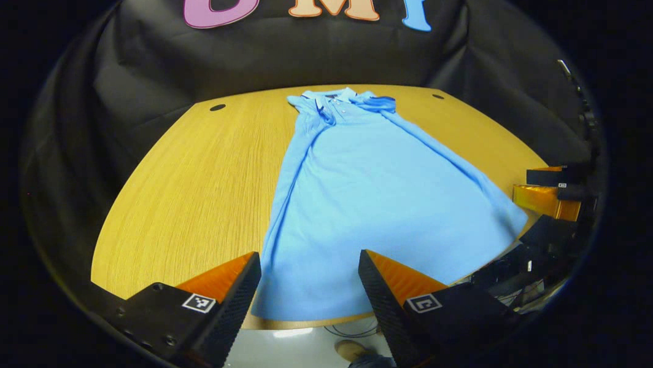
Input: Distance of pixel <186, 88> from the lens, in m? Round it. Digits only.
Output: 0.50
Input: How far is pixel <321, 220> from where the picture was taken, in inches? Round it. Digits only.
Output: 9
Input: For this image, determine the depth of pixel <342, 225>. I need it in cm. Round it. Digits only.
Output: 22
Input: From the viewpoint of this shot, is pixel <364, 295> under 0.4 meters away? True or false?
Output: True
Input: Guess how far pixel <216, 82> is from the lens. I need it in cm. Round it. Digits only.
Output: 52
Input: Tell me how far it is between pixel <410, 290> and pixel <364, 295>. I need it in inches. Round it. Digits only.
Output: 4
